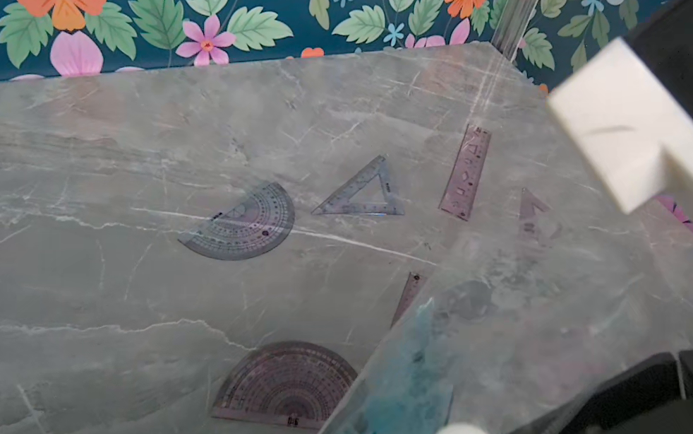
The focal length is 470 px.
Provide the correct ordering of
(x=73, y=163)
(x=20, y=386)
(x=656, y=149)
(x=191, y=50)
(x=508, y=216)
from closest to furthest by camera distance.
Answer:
(x=656, y=149) < (x=20, y=386) < (x=73, y=163) < (x=508, y=216) < (x=191, y=50)

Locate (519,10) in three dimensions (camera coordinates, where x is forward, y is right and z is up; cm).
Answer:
(72.0, 27.7, 30.8)

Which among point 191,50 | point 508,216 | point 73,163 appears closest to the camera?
point 73,163

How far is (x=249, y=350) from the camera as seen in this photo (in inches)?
13.38

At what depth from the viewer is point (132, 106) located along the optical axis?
1.592ft

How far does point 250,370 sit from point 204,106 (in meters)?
0.274

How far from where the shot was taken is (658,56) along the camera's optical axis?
0.288ft

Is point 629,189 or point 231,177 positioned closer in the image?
point 629,189

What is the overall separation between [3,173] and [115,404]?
209 mm

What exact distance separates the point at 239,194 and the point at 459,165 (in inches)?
9.20

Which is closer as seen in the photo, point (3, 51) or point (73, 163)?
point (73, 163)

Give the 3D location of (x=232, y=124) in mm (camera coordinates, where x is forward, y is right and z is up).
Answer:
(492, -107, 85)

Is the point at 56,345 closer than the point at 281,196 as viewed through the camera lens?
Yes

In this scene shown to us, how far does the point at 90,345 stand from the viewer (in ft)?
1.079

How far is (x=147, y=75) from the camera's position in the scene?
52.0 cm

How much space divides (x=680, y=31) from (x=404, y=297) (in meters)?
0.318

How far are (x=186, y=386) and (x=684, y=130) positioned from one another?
0.310 meters

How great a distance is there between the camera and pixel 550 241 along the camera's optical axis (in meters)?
0.461

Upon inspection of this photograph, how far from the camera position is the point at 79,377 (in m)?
0.316

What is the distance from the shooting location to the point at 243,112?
0.508m

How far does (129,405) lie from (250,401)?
68mm

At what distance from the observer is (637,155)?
3.39 inches

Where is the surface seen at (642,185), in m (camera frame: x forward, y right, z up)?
(0.088, 0.061, 0.006)
